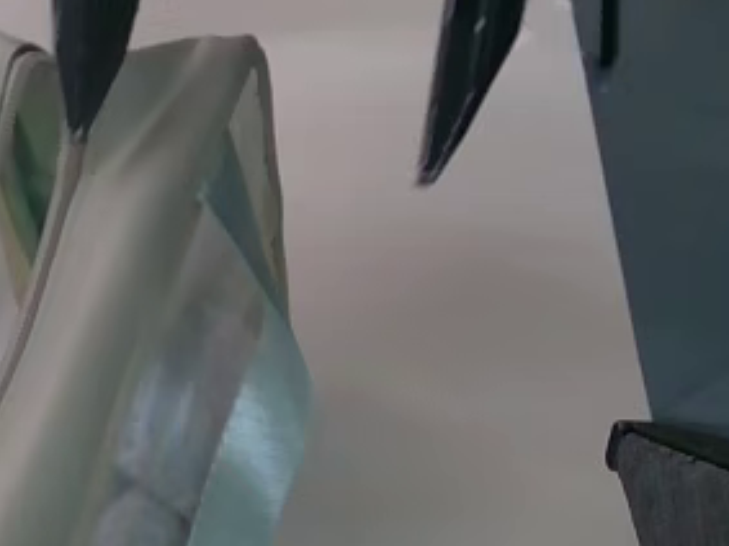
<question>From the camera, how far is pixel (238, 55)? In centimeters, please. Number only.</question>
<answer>24.2</answer>
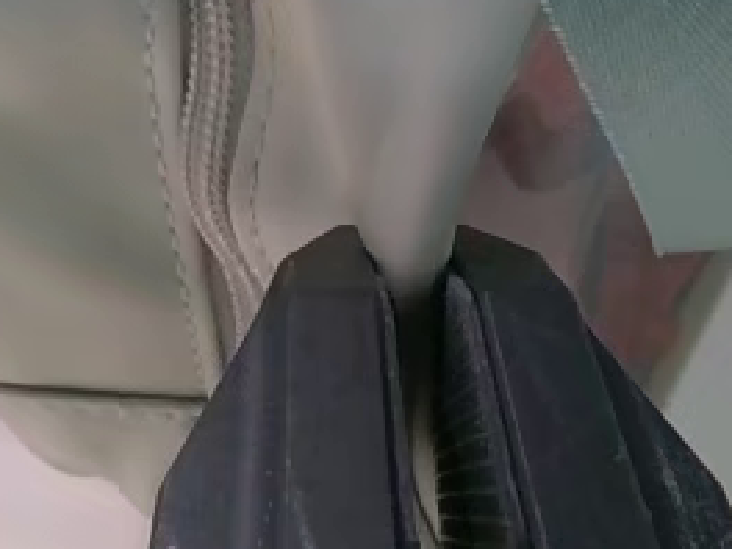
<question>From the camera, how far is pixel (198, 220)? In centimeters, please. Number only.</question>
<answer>11.4</answer>
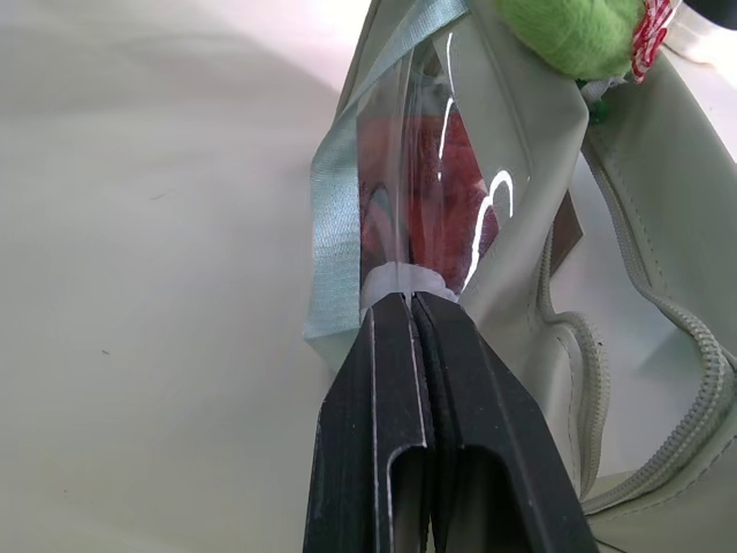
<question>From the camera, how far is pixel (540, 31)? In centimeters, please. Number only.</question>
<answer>12.6</answer>
